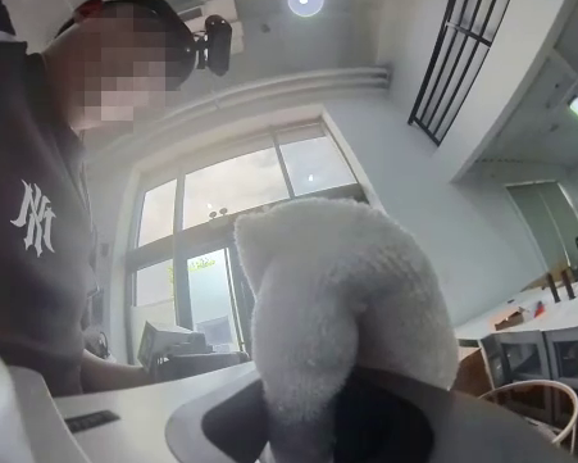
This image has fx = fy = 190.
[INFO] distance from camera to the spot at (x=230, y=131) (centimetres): 325.9
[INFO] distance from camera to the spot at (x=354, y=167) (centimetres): 267.4
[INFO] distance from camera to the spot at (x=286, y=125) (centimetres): 346.1
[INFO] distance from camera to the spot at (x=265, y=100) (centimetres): 322.1
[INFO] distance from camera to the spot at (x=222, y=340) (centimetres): 187.8
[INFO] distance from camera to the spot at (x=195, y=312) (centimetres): 206.7
